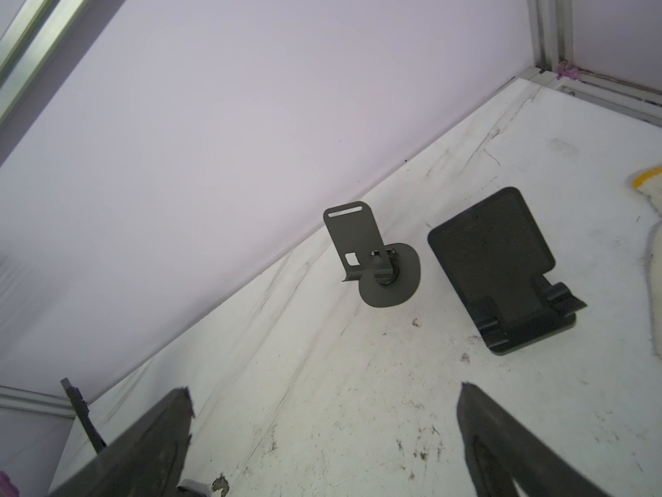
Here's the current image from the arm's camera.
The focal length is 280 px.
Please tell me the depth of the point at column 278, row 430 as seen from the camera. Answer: 33.8 centimeters
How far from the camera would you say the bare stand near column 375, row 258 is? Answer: 30.9 centimeters
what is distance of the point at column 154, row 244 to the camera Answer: 46.3 centimeters
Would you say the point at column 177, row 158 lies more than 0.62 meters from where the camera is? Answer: no
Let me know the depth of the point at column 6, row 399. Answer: 59.7 centimeters
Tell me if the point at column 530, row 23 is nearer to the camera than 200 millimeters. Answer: no
